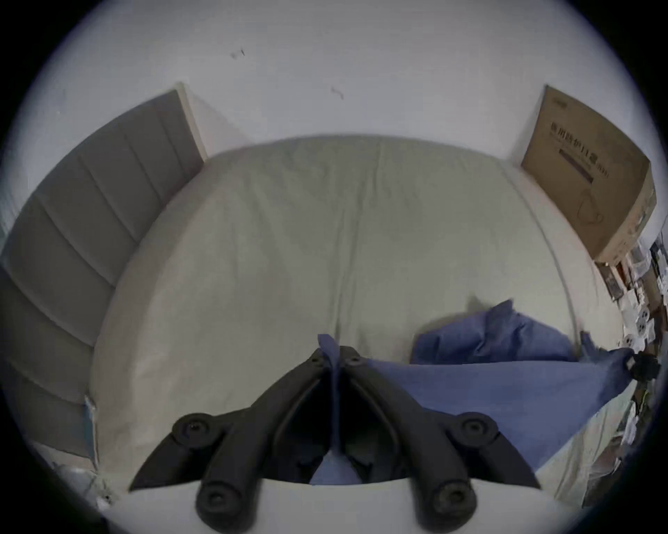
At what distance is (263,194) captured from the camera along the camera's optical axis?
422mm

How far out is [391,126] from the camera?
618 mm

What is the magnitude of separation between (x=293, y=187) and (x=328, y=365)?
42.1 centimetres

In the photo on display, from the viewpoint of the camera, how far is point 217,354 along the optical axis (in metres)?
0.22

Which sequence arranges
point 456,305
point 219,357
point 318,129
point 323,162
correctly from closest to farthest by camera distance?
point 219,357 → point 456,305 → point 323,162 → point 318,129

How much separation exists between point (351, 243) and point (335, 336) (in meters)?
0.15

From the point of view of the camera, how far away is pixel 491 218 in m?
0.36

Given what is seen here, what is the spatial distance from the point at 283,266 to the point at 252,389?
18.3 centimetres

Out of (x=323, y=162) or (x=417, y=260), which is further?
(x=323, y=162)

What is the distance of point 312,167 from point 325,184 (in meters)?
0.10

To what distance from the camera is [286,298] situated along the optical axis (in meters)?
0.27

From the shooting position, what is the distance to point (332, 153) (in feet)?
1.76

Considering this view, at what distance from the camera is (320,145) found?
1.905 feet

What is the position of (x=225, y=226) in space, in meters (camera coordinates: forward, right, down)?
(0.368, -0.228, -0.088)

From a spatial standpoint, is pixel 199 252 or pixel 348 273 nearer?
pixel 348 273

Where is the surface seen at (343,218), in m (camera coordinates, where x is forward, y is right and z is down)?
(0.357, 0.017, -0.091)

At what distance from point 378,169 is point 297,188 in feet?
0.71

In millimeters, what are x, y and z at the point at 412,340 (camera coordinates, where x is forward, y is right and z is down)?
(229, 100, 92)

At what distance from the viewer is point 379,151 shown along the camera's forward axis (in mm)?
540

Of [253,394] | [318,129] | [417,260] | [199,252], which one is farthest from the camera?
[318,129]

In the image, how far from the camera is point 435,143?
24.60 inches

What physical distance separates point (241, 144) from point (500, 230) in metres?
0.94

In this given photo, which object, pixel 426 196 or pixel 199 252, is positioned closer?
pixel 199 252
